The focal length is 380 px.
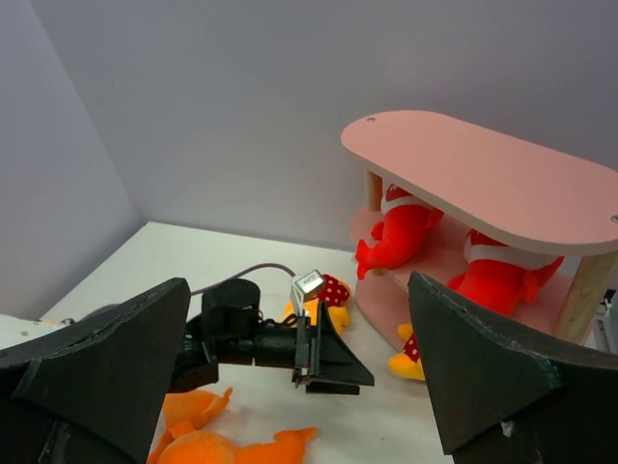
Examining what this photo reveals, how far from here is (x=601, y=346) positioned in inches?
25.11

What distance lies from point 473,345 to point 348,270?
77.0 cm

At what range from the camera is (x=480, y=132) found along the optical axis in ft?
1.710

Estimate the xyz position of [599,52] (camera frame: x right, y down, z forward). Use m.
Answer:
(0.400, -0.252, 0.523)

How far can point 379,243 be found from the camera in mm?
568

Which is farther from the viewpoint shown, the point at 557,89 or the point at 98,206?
the point at 98,206

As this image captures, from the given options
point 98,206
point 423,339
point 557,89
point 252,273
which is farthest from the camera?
point 98,206

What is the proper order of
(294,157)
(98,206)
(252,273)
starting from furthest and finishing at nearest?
(98,206), (252,273), (294,157)

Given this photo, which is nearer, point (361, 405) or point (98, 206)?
point (361, 405)

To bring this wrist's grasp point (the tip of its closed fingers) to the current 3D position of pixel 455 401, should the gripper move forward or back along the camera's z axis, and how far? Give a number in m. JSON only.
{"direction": "back", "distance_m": 0.048}

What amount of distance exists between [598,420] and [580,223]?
0.360 metres

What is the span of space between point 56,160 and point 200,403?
677mm

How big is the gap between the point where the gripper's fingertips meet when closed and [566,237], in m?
0.298

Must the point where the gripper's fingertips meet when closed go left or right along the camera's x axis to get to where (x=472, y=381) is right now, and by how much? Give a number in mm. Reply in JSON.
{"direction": "right", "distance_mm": 44}

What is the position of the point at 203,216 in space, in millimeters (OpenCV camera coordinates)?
(-291, -51, 1033)

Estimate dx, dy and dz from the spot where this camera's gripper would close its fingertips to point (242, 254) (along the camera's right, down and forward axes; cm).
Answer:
(-16.3, 3.0, 79.8)

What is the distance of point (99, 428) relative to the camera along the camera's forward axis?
8.7 cm

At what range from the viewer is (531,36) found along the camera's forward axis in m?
0.538

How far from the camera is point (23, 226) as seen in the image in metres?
0.834

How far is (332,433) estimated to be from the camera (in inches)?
22.69

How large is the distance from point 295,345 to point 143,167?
0.725 metres

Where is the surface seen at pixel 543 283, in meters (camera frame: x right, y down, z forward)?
(0.272, 0.057, 0.442)

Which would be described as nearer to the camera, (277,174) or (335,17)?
(335,17)

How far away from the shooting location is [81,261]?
38.39 inches

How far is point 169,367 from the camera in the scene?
12.9 centimetres

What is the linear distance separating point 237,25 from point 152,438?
0.722 meters

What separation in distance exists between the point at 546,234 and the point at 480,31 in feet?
1.218
